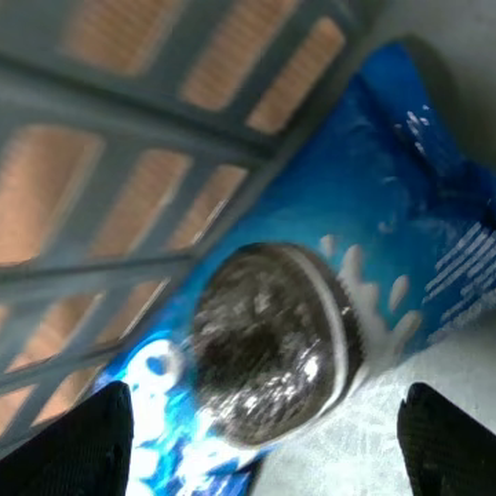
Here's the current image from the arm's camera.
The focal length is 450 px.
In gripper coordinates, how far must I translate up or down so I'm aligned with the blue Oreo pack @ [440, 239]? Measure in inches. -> 1.3 inches up
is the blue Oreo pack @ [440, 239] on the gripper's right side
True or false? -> true
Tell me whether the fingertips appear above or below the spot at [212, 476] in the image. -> above
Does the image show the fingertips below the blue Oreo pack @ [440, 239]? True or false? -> true
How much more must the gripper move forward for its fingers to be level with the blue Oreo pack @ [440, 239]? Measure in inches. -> approx. 0.5 inches
